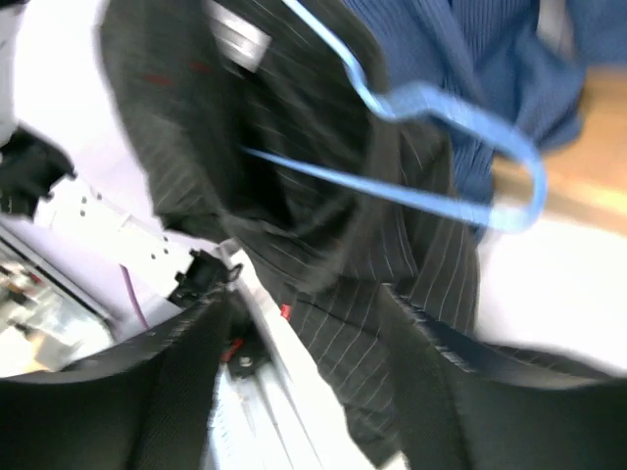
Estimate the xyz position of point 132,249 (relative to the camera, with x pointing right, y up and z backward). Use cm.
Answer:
(-23.8, -1.4, -50.3)

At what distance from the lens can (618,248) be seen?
0.406 metres

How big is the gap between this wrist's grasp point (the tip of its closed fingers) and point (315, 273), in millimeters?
69

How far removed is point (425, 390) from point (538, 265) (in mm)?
425

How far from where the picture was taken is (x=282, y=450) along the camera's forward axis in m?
0.431

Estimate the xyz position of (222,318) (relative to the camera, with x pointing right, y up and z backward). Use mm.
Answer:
(-29, -26, -123)

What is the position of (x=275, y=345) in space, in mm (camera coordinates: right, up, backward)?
(-55, -156, -560)

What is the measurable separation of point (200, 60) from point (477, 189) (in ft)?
1.469

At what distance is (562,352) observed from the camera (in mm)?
359

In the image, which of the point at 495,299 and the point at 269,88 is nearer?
the point at 269,88

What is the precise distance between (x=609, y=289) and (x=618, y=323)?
0.040 m

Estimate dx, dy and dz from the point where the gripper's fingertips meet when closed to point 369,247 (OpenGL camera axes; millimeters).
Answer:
(35, 15, -66)

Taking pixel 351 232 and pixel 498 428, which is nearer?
pixel 498 428

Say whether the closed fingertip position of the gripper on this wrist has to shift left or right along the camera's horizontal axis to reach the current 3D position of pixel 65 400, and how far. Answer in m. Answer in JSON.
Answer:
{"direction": "left", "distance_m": 0.026}

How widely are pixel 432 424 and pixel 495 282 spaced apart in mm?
418

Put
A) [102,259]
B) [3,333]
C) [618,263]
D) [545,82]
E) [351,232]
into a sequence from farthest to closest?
[3,333] → [102,259] → [545,82] → [618,263] → [351,232]

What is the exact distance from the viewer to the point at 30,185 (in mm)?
451

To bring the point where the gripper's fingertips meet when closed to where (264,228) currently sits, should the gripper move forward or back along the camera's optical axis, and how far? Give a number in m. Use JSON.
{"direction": "forward", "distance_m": 0.076}

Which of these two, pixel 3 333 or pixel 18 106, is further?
pixel 3 333

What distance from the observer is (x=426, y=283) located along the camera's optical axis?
0.792ft

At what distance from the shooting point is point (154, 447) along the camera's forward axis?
71 millimetres

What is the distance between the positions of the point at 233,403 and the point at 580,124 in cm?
62.8

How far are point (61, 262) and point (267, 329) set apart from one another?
46.9cm

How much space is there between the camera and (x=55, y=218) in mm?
473

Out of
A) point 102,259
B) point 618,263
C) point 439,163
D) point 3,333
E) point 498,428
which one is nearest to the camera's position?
point 498,428

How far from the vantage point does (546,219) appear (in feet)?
1.572

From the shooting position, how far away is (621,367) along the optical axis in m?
0.328
